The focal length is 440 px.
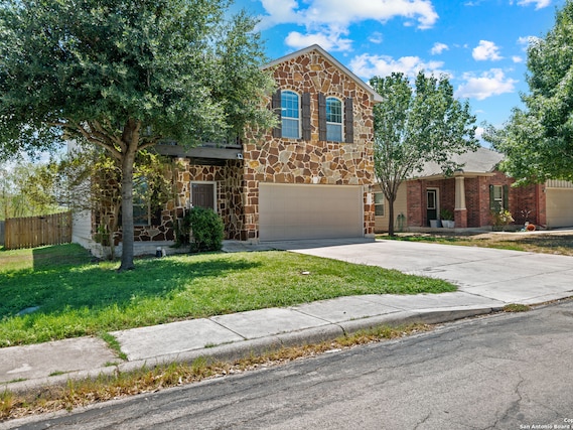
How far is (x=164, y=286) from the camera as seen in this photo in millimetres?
7613

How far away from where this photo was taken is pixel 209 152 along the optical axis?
1491 centimetres

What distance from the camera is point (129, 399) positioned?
381 centimetres

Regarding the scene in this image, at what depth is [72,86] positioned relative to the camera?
8.55m

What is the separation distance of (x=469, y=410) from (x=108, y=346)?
368cm

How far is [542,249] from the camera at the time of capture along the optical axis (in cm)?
1451

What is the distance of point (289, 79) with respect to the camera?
54.5 ft

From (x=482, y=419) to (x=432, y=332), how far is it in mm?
2521

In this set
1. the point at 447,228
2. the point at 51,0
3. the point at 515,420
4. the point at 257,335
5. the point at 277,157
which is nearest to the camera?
the point at 515,420

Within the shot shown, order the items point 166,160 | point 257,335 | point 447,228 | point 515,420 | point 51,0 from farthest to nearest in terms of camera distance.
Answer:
point 447,228
point 166,160
point 51,0
point 257,335
point 515,420

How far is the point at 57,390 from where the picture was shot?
388cm

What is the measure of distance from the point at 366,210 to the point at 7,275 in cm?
1325

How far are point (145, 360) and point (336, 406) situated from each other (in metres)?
2.06

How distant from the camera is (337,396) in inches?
145

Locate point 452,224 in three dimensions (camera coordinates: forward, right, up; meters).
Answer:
(24.02, 9.01, -0.49)

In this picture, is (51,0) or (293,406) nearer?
(293,406)

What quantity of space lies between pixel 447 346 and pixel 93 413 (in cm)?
369

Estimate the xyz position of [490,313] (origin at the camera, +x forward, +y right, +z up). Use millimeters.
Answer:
(6647, 3066, -1479)

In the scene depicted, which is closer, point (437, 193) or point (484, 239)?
point (484, 239)

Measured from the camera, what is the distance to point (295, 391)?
152 inches

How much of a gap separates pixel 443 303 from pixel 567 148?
1151 cm

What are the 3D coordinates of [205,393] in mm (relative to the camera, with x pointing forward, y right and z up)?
(3881, -708, -1566)

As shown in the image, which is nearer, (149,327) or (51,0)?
(149,327)
